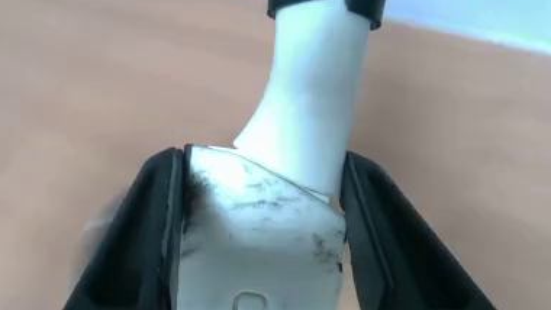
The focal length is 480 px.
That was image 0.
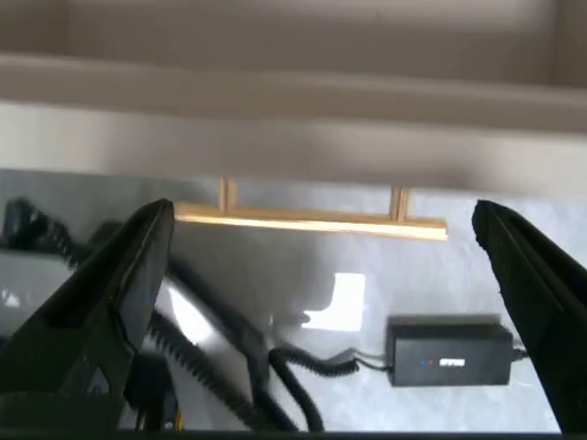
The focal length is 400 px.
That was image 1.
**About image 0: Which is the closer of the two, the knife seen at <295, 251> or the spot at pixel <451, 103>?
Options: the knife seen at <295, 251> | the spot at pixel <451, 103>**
the knife seen at <295, 251>

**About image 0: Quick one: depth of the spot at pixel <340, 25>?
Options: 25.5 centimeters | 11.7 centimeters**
11.7 centimeters

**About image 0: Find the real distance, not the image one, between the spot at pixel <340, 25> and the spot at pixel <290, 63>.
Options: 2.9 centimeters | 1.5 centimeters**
1.5 centimeters

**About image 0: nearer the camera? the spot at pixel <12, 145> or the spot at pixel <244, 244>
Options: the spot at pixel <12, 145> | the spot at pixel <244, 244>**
the spot at pixel <244, 244>

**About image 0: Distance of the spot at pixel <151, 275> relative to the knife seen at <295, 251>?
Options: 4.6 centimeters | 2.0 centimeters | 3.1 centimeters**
4.6 centimeters

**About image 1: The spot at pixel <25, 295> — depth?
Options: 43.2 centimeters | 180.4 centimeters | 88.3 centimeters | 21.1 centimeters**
43.2 centimeters

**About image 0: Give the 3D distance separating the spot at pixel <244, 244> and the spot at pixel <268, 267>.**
0.9 centimeters

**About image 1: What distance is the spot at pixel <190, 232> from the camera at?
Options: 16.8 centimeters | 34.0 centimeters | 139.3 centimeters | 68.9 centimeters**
68.9 centimeters

